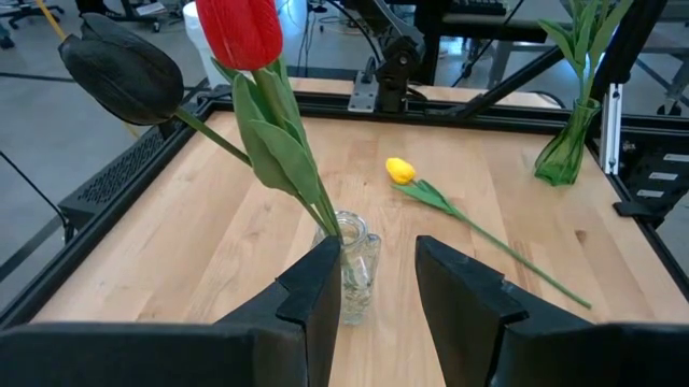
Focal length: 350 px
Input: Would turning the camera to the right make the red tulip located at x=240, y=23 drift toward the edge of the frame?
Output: yes
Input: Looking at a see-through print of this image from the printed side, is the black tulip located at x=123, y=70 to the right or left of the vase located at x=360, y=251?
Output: left
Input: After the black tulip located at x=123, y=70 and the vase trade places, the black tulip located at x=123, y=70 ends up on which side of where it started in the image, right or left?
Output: right
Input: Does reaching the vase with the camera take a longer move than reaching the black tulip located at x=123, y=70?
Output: yes
